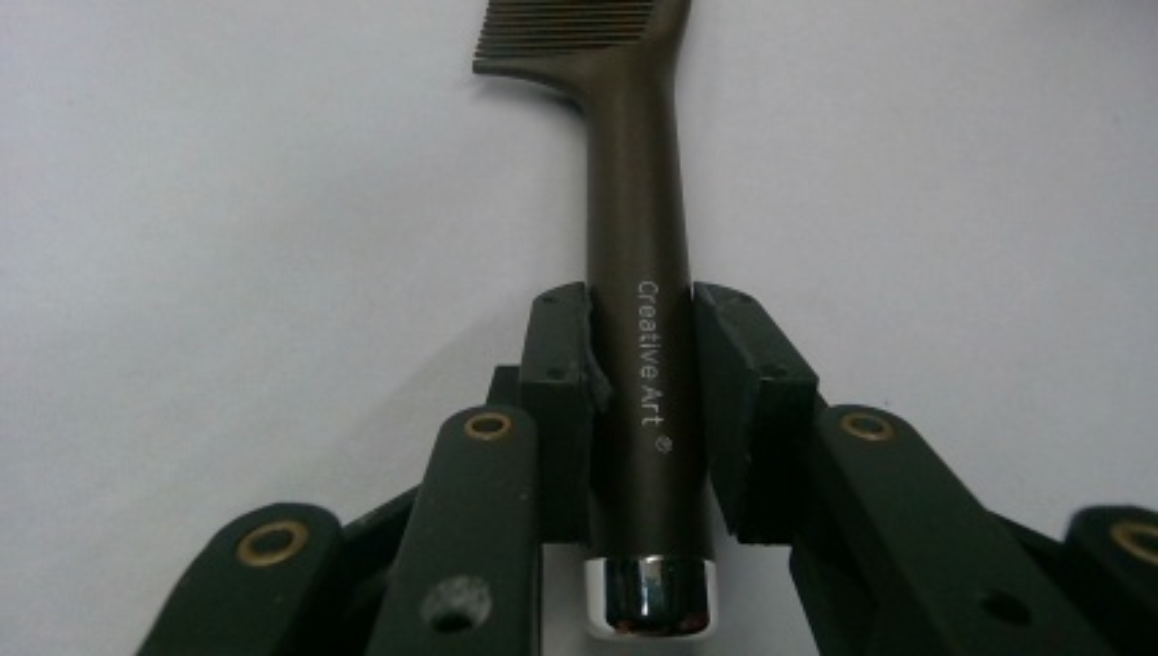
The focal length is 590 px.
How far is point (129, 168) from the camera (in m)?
0.122
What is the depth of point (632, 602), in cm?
7.6
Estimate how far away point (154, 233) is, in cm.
11.7
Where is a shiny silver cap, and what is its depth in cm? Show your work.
Position in the image: (648, 594)
Edge pixels: (588, 598), (714, 598)
Span in pixels = 714 - 588 = 126 px
Actual span ≈ 1.7 cm
Distance from the camera = focal length × actual span / span in pixels = 590 × 1.7 / 126 = 8.0 cm
